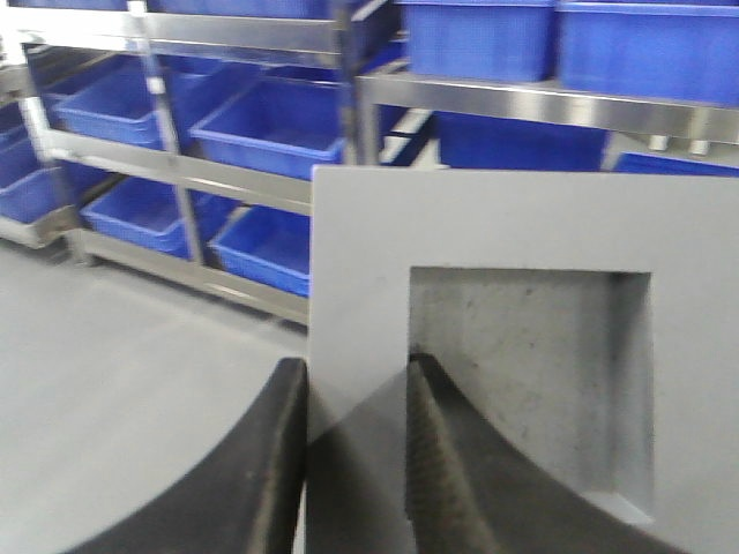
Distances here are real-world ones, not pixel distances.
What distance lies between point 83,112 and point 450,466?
2088 mm

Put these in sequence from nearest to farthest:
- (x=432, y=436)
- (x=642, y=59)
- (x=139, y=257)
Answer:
1. (x=432, y=436)
2. (x=642, y=59)
3. (x=139, y=257)

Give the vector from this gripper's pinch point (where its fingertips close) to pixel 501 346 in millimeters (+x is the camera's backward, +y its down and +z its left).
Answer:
(-7, -9, -32)

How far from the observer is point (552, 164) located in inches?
60.93

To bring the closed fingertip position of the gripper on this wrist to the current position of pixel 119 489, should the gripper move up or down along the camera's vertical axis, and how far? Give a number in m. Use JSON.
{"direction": "down", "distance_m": 0.553}

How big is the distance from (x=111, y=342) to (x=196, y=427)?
0.545 m

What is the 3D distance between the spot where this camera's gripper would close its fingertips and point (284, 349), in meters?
1.762

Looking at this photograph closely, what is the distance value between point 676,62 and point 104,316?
1876 mm

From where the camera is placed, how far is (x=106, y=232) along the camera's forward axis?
2.191 metres

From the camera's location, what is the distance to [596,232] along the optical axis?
116 millimetres

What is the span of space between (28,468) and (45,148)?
1.178m

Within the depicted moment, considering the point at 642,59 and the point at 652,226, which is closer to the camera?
the point at 652,226

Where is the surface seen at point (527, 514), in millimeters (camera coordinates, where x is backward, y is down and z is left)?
(-68, 31, -20)

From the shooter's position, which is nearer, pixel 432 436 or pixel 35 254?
pixel 432 436

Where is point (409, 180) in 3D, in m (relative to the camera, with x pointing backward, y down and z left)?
(-0.117, -0.015, -0.011)

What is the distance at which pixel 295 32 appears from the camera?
1.346 metres

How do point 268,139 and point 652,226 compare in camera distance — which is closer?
point 652,226

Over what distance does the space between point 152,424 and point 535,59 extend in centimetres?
134.2

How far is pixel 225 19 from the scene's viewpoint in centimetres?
143.5

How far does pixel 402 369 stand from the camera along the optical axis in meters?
0.120

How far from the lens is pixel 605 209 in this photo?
0.116 m

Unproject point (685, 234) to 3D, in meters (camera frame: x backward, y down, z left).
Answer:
(-0.116, -0.003, -0.066)

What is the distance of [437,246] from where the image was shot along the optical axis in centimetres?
11.7

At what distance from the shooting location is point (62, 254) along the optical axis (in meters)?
2.452

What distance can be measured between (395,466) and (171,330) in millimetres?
1960

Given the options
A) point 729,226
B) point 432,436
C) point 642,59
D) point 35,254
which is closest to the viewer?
point 432,436

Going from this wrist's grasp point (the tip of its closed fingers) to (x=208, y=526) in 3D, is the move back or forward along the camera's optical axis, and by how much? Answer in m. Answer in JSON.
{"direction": "back", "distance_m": 0.058}
